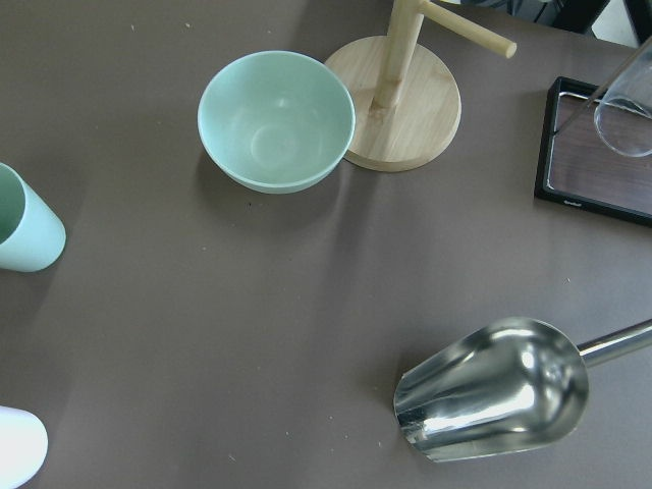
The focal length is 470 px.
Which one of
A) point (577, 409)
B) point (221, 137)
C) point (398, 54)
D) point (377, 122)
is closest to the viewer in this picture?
point (577, 409)

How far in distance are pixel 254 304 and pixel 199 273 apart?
0.057 meters

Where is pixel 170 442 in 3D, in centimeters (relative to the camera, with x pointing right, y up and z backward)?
(-12.5, -15.9, -37.6)

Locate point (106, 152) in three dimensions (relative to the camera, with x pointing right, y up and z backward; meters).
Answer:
(-0.210, 0.087, -0.449)

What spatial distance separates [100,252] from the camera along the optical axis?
420 millimetres

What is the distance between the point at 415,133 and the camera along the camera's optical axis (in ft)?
1.499

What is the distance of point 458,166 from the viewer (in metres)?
0.462

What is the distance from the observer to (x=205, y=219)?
43.3 cm

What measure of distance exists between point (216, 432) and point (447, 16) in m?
0.360

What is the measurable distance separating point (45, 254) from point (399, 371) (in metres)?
0.312

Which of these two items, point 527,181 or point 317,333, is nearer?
point 317,333

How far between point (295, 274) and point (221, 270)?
2.61 inches

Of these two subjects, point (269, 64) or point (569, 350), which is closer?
point (569, 350)

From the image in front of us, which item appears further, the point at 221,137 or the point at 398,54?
the point at 221,137

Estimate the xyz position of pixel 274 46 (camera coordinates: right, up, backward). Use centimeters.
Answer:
(-5.5, 20.6, -49.4)

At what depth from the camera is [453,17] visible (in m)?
0.327

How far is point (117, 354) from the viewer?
394mm

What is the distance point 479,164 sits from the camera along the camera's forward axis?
46.4 centimetres

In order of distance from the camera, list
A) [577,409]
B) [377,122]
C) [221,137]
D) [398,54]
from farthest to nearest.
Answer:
1. [377,122]
2. [221,137]
3. [398,54]
4. [577,409]

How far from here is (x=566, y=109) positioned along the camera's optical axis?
1.574ft

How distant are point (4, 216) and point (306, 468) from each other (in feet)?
1.097

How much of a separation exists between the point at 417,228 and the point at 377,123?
11.0cm

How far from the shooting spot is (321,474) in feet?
1.227
